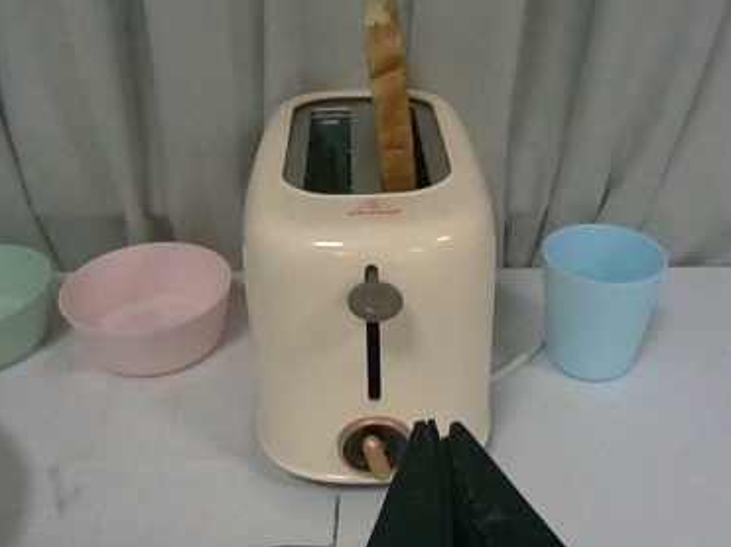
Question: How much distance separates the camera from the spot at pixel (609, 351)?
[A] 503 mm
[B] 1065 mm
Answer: A

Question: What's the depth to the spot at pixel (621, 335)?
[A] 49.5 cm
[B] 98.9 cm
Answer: A

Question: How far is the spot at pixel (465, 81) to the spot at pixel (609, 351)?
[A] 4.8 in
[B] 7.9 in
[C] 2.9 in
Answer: B

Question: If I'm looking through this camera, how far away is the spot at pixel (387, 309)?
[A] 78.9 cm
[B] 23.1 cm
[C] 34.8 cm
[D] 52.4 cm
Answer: C

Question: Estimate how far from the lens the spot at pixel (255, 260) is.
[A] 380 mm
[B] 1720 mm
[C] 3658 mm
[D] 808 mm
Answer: A

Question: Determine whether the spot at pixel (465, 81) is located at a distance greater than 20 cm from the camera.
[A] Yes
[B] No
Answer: A

